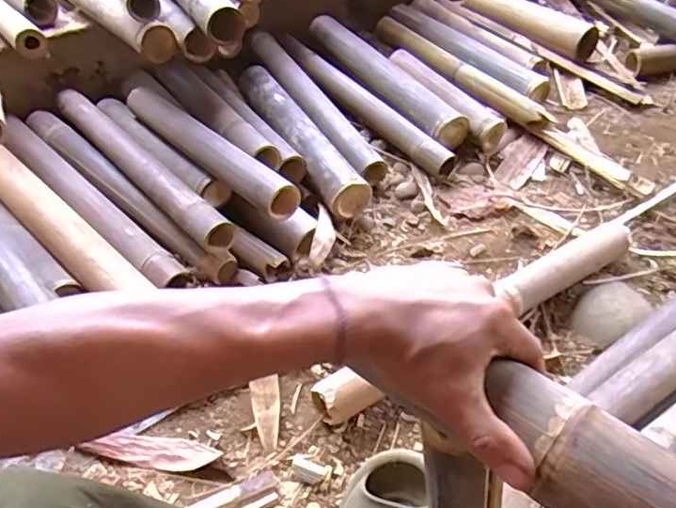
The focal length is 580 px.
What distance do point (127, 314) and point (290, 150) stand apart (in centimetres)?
80.4

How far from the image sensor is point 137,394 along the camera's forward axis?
27.8 cm

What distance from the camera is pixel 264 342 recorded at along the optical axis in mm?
298

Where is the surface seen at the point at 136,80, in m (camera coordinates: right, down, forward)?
(-0.441, -0.380, 1.261)

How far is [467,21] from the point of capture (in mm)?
1448

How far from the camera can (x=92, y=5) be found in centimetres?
112.6

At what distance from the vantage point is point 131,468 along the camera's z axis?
751 millimetres

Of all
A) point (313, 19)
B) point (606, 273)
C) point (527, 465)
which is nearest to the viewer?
point (527, 465)

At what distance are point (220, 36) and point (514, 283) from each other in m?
0.625

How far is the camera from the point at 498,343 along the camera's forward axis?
1.064 ft

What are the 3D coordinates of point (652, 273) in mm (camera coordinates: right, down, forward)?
(528, 32, 972)

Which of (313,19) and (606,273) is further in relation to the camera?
(313,19)

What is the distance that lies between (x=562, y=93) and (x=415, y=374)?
1.182m

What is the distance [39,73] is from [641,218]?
3.990ft

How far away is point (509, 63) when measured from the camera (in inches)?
51.09

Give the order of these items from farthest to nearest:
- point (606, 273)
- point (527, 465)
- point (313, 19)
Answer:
point (313, 19) → point (606, 273) → point (527, 465)

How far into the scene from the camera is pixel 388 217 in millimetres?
1065

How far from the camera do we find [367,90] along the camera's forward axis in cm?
123.7

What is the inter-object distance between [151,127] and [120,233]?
0.221 metres

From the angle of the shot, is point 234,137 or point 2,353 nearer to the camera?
point 2,353

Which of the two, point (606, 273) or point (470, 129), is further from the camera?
point (470, 129)

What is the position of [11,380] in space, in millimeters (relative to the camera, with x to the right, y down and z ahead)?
(-137, 53, 241)

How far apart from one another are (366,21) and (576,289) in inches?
39.31
